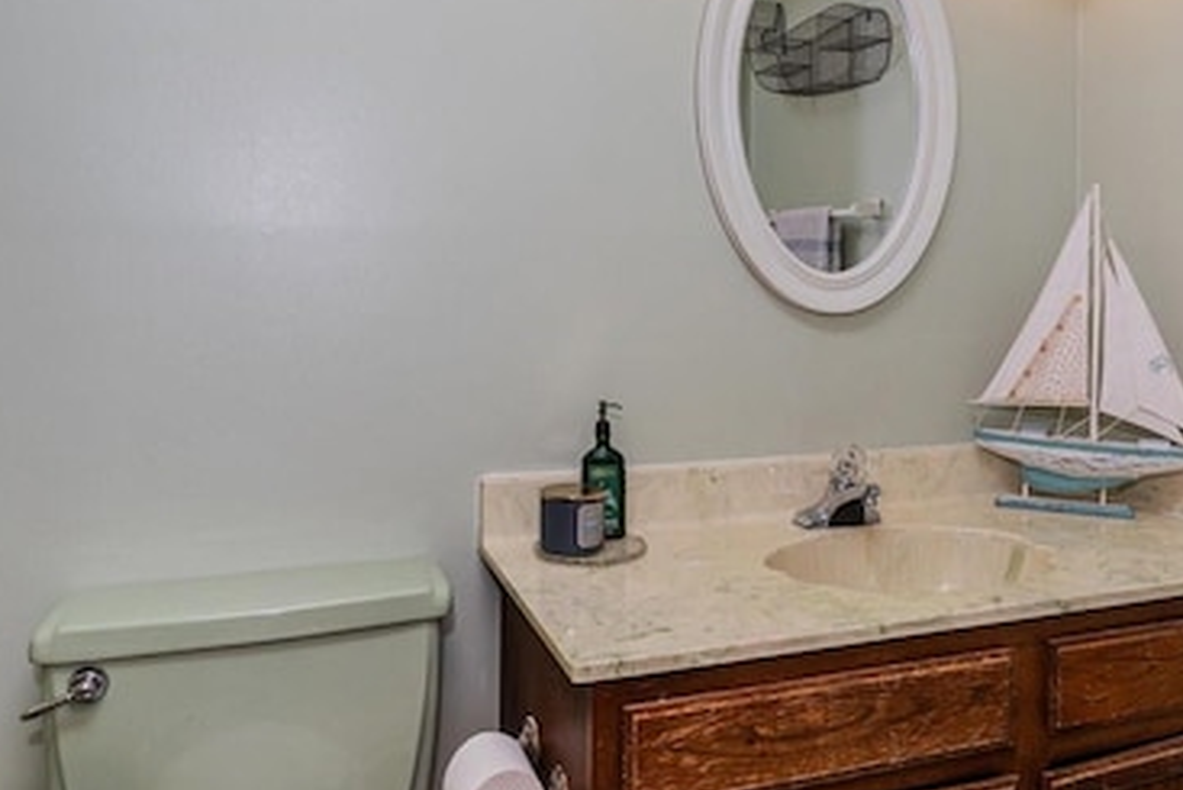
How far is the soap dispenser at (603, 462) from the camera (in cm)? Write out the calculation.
Edge pixels: (602, 399), (606, 540)
Real size ≈ 22.8 cm
Size in the image = √((606 − 602)² + (540 − 399)²) = 141 px
Focal length ≈ 1010 px
Depth = focal length × real size ÷ size in the image = 1010 × 22.8 ÷ 141 = 163.3 cm
